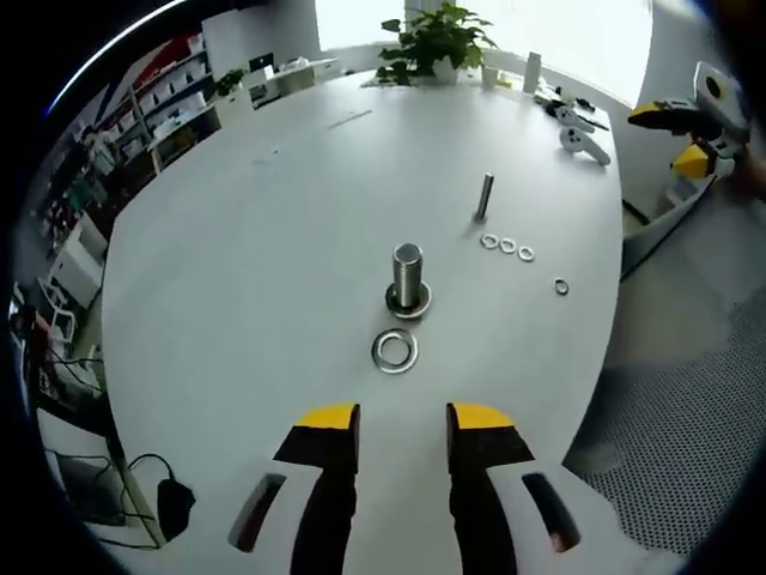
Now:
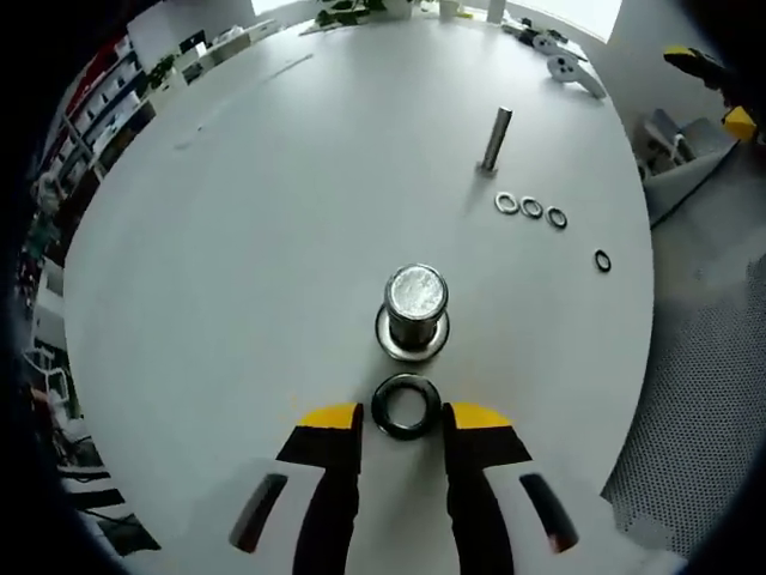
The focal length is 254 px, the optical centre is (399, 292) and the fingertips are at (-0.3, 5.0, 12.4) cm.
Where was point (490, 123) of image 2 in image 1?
[481, 185]
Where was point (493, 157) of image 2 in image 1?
[483, 209]
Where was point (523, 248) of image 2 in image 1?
[497, 275]
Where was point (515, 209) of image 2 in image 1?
[495, 246]
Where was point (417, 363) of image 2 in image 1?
[407, 325]
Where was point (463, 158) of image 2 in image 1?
[464, 208]
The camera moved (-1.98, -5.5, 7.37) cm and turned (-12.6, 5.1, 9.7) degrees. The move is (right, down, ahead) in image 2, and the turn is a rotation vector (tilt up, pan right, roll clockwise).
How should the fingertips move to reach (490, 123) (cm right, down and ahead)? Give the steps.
In image 1: (481, 185)
Lens distortion: too large to triangulate
Estimated depth ≈ 19.9 cm
Right of the camera ≈ 9.0 cm
Down from the camera ≈ -16.6 cm
From the fingertips = (right, down, depth) - fingertips = (9.0, -16.6, 19.9) - (-0.3, 5.0, 12.4) = (9.3, -21.6, 7.5) cm
If I closed now, would that point be between the fingertips? no
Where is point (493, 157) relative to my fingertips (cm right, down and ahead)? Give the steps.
In image 1: (483, 209)
Lens distortion: too large to triangulate
Estimated depth ≈ 15.8 cm
Right of the camera ≈ 6.9 cm
Down from the camera ≈ -9.9 cm
From the fingertips = (right, down, depth) - fingertips = (6.9, -9.9, 15.8) - (-0.3, 5.0, 12.4) = (7.2, -14.9, 3.4) cm
If I closed now, would that point be between the fingertips? no
